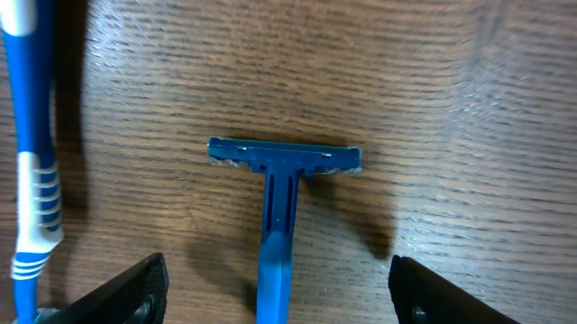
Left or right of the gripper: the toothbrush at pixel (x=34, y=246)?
Left.
